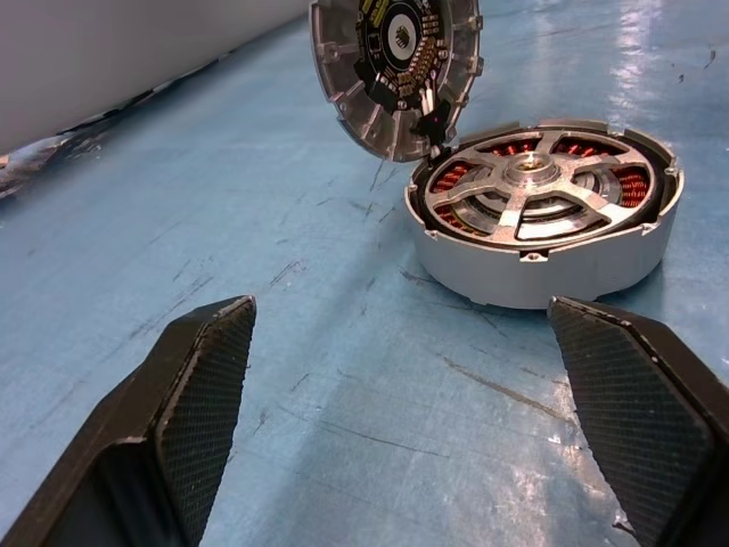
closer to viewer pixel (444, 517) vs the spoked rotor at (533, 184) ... Pixel (444, 517).
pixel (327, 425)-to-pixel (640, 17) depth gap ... 217 millimetres.
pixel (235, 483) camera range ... 138 millimetres.
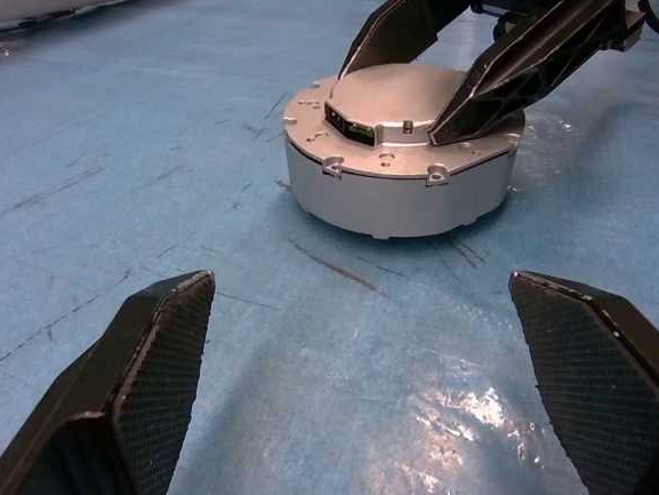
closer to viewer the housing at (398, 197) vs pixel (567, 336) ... Pixel (567, 336).
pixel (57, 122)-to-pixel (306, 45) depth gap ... 99 millimetres.
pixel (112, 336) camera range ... 70 millimetres.
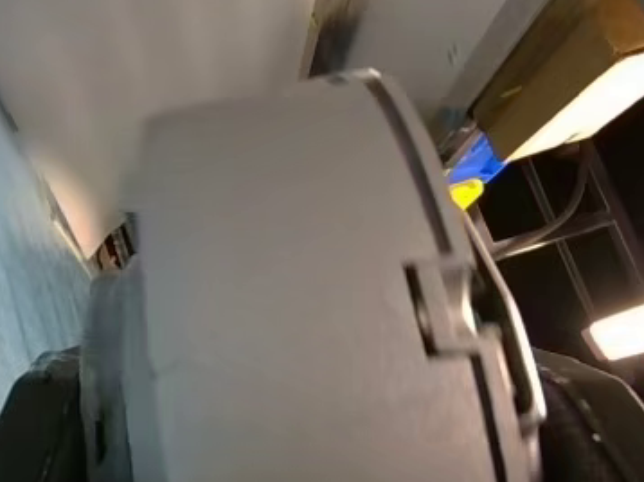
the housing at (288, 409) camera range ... 64 millimetres.
